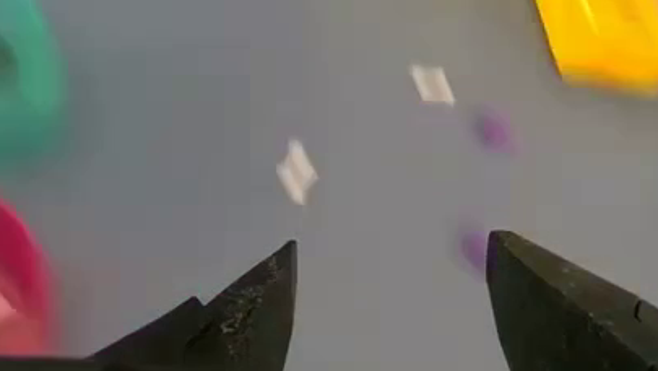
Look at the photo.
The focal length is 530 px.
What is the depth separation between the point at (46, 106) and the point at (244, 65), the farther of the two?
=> Close to 4.3 in.
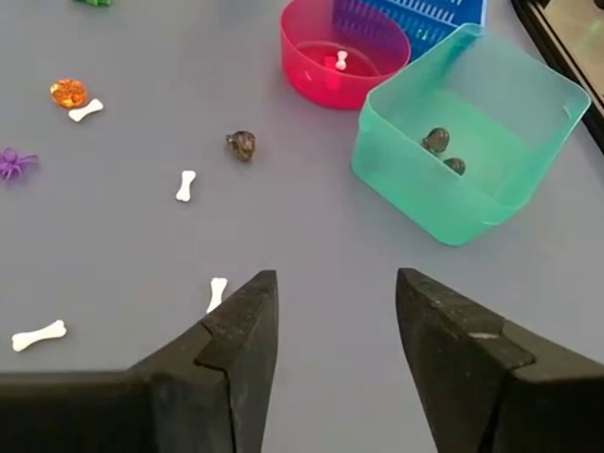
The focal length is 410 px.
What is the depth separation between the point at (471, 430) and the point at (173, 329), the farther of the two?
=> Close to 6.5 in.
